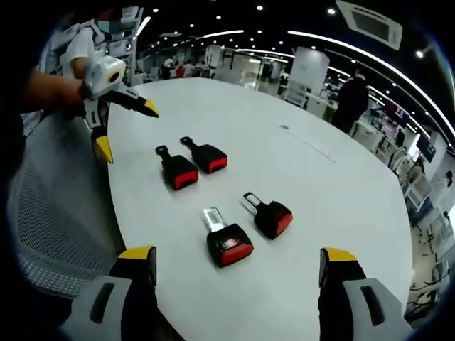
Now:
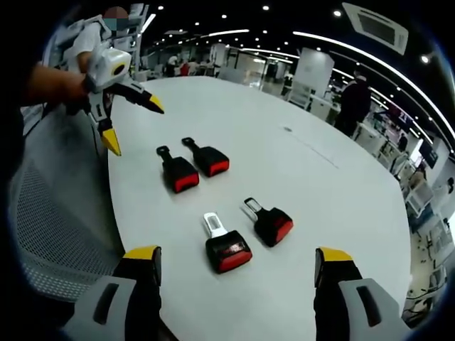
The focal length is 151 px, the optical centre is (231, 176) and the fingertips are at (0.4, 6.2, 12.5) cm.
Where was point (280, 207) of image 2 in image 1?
[279, 201]
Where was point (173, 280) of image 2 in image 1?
[173, 277]
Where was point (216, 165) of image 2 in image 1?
[215, 162]
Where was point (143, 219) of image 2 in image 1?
[144, 217]
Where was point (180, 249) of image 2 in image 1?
[181, 244]
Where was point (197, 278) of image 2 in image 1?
[198, 272]
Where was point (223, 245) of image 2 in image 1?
[224, 238]
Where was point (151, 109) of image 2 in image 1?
[146, 113]
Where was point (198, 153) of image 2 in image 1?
[197, 151]
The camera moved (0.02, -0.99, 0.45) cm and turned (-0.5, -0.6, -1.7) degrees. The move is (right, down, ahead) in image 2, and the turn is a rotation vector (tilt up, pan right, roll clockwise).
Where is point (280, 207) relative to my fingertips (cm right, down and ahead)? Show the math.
In image 1: (279, 201)
Lens distortion: small
With the camera's turn undone = (279, 201) rotated by (0.5, 0.6, 1.7) degrees = (280, 201)
Parallax in y = 201 - 207 = -6 px, too small to triangulate
Depth by eye ≈ 26.4 cm
Right of the camera ≈ 8.9 cm
Down from the camera ≈ 5.8 cm
Offset = (right, down, depth) - fingertips = (8.9, 5.8, 26.4) - (0.4, 6.2, 12.5) = (8.5, -0.4, 13.9) cm
Between the fingers? no
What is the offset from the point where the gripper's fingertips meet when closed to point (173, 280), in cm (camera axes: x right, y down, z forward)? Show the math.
In image 1: (173, 277)
Lens distortion: too large to triangulate
Depth by eye ≈ 14.7 cm
Right of the camera ≈ -7.5 cm
Down from the camera ≈ 13.3 cm
Offset = (right, down, depth) - fingertips = (-7.5, 13.3, 14.7) - (0.4, 6.2, 12.5) = (-7.9, 7.1, 2.2) cm
Between the fingers? no
